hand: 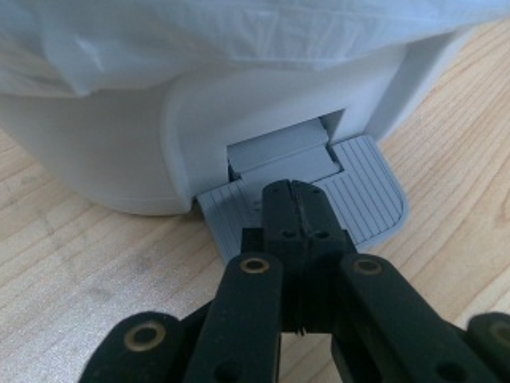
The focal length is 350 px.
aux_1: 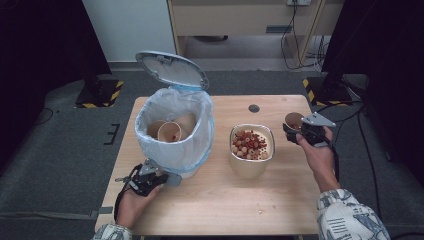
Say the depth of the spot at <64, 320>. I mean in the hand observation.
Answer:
Approx. 10.6 cm
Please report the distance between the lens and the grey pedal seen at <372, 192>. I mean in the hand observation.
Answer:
Approx. 11.9 cm
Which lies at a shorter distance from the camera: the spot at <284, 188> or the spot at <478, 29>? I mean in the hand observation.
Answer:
The spot at <284, 188>
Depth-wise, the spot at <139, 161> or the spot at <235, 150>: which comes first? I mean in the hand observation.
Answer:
The spot at <139, 161>
